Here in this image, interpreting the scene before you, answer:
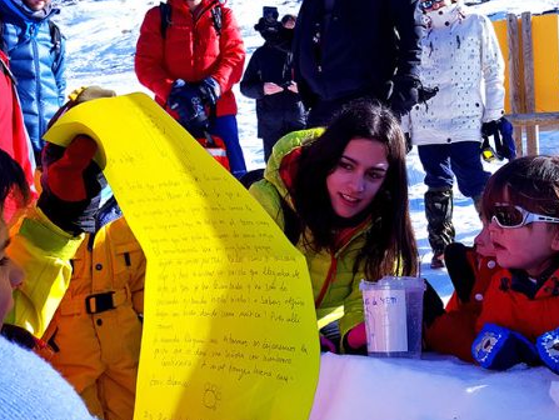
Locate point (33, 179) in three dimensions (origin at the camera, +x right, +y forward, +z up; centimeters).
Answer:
(-87, 311, 11)

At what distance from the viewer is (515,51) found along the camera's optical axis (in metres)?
8.83

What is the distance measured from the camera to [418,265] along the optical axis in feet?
9.04

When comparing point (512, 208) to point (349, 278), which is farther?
point (349, 278)

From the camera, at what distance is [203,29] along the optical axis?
509 cm

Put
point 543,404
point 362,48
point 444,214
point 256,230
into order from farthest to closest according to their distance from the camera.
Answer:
point 444,214 → point 362,48 → point 543,404 → point 256,230

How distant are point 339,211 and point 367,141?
0.23 m

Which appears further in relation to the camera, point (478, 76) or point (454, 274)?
point (478, 76)

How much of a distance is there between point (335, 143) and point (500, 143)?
286cm

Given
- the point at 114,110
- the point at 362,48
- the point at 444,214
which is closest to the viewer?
the point at 114,110

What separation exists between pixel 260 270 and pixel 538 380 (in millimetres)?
793

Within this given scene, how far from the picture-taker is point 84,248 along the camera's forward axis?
2551mm

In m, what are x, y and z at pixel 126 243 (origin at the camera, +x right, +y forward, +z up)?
(-0.45, 2.59, -0.10)

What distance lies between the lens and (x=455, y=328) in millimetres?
2187

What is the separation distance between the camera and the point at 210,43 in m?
5.08

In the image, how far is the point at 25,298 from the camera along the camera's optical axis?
196cm

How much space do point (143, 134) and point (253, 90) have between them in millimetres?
5195

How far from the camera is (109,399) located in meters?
2.61

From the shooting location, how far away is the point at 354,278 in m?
2.66

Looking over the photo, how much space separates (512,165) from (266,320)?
1.14m

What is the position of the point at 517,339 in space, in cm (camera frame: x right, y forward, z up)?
(49, 184, -27)

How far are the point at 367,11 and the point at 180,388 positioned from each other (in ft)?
10.1

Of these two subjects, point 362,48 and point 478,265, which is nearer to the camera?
point 478,265
